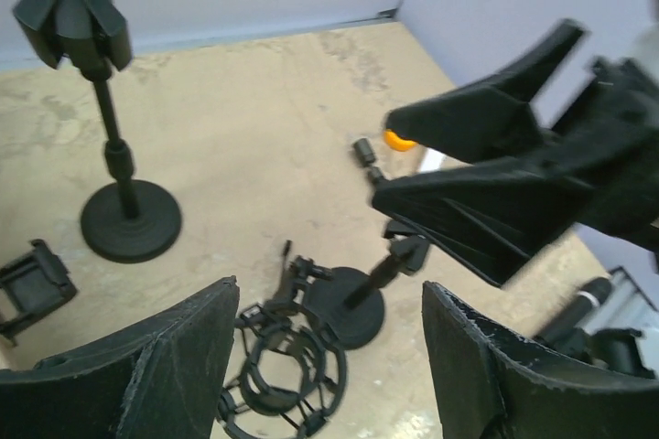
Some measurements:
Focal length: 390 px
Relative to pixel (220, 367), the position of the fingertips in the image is higher.
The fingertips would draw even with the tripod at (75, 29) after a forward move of 13.8 centimetres.
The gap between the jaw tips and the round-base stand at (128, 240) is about 39.4 centimetres.
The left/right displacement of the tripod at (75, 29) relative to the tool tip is 14.2 centimetres left.
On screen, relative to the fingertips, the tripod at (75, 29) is higher.
